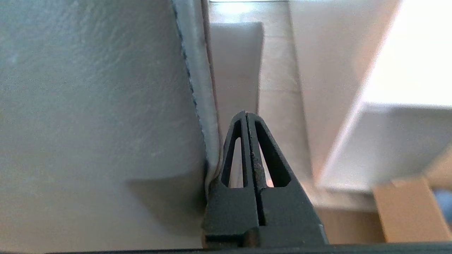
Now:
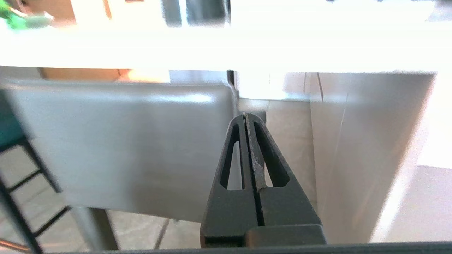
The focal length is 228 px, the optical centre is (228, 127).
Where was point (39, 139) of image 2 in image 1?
out of view
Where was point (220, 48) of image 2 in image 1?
out of view
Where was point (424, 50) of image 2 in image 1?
out of view
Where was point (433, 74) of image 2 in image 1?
out of view
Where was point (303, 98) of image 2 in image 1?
out of view
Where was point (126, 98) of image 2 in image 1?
out of view
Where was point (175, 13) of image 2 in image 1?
out of view
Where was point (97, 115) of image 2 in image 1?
out of view
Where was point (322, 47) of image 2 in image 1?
out of view
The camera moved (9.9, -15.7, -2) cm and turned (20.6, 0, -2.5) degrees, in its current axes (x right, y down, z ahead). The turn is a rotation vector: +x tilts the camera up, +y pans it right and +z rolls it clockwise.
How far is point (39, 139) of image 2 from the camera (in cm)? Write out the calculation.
In image 1: out of view, so can't triangulate
Depth by eye ≈ 39.6 cm
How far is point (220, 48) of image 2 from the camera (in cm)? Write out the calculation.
In image 1: out of view, so can't triangulate
Depth by eye ≈ 26.0 cm
